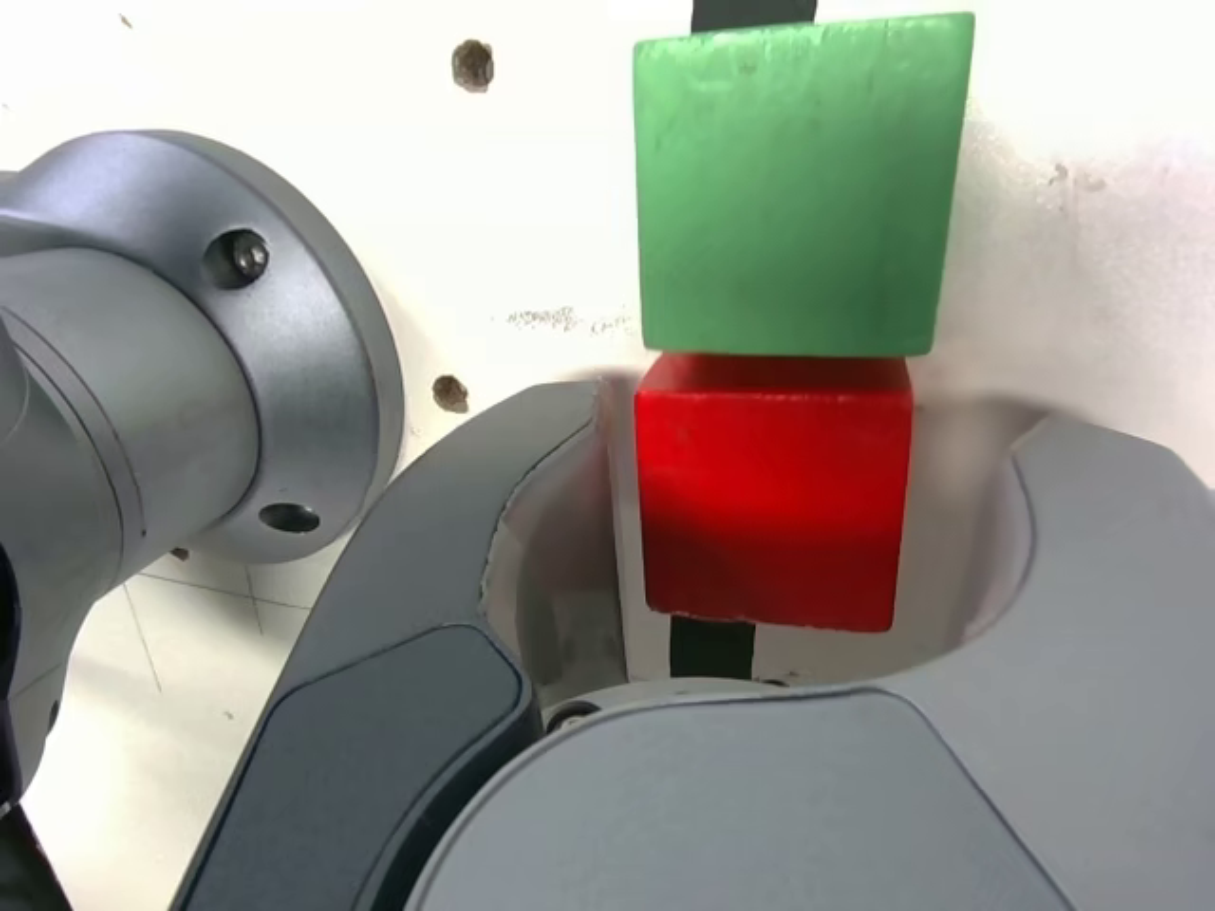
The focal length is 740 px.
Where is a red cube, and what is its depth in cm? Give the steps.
Location: (771, 486)
Opposite edges: (638, 491), (904, 496)
Apparent size = √((904 − 638)² + (496 − 491)²) = 266 px
Physical size ≈ 3.9 cm
Depth = focal length × physical size ÷ apparent size = 740 × 3.9 ÷ 266 = 10.8 cm
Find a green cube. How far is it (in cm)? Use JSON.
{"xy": [798, 179], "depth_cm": 9.2}
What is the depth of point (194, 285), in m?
0.15
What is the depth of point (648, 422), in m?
0.11
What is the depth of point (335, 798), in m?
0.06
